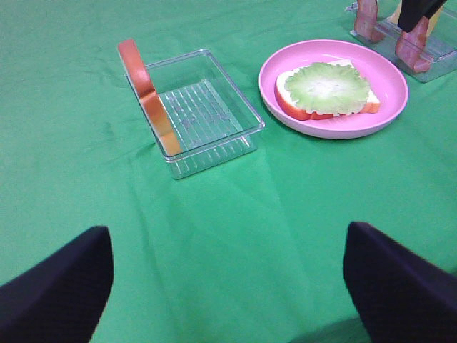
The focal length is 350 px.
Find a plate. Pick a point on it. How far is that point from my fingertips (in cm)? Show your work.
Where the fingertips would meet: pixel (226, 248), depth ≈ 12.1 cm
Plate: pixel (388, 82), depth ≈ 53.2 cm
Ahead = object depth - fingertip depth = 53.2 - 12.1 = 41.1 cm
Right of the fingertips ≈ 24.1 cm
Down from the fingertips ≈ -14.2 cm
Distance = √(ahead² + right² + down²) = √(41.1² + 24.1² + (-14.2)²) = 49.7 cm
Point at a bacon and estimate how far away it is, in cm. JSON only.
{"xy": [410, 46], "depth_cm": 54.4}
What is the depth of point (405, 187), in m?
0.429
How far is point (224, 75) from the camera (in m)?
0.506
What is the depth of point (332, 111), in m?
0.488
